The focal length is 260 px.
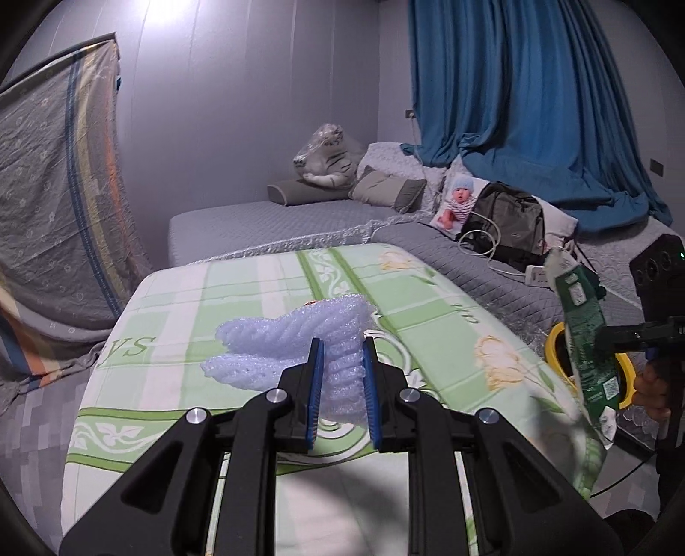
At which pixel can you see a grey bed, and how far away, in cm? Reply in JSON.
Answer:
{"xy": [266, 223], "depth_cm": 137.2}

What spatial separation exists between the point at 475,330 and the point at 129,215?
158.3 centimetres

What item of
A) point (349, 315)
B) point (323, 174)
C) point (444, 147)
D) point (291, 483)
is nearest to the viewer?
point (349, 315)

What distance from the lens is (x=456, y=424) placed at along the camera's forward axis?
6.8 centimetres

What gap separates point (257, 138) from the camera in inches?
67.07

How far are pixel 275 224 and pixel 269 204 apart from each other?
22.21 inches

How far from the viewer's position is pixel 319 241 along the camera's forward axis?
47.04 inches

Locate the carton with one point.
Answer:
(587, 342)

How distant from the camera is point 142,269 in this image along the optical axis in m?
1.136

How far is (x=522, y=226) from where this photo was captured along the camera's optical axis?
102.5 centimetres

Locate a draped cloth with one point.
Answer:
(56,205)

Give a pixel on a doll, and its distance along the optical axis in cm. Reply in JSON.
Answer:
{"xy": [460, 200], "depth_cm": 134.5}

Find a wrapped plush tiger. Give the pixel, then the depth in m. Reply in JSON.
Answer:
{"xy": [327, 155], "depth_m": 1.871}

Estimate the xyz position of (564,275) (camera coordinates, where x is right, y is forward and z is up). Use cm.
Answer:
(15.8, 13.9, 0.2)

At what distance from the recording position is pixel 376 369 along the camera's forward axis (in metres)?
0.097

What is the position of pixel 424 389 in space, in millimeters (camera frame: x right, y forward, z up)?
(103, 302, -141)

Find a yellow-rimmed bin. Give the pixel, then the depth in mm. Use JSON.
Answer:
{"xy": [556, 350], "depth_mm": 411}

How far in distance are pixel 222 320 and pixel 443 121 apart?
6.618ft

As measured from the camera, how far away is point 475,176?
4.690 ft

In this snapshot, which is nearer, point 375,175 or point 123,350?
point 123,350

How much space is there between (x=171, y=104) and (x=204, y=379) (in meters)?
1.833

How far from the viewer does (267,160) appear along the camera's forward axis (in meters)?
1.830

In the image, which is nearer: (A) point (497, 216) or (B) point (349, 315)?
(B) point (349, 315)
